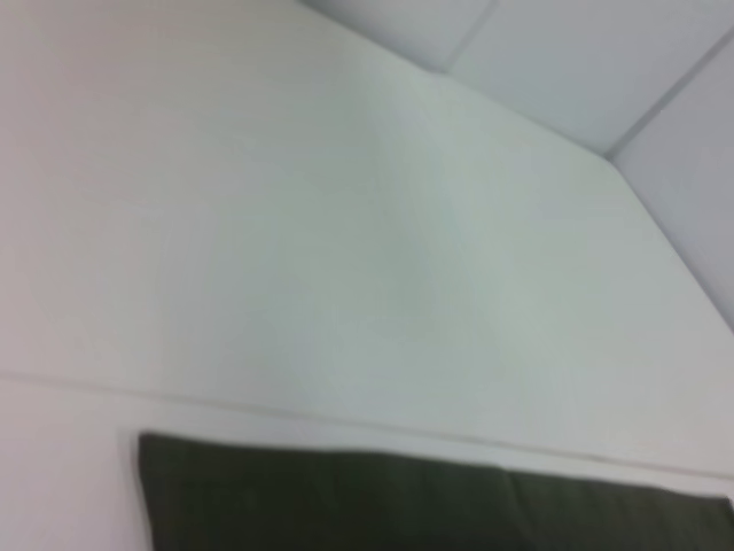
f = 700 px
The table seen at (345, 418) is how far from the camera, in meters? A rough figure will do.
The camera is 0.41 meters from the table seen at (345, 418).
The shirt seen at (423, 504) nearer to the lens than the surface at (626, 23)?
yes
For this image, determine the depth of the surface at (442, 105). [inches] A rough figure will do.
I'd estimate 34 inches.
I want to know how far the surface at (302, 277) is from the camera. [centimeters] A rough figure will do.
Maybe 48 centimeters.
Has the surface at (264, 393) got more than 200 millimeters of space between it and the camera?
yes
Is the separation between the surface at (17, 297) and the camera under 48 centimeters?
yes
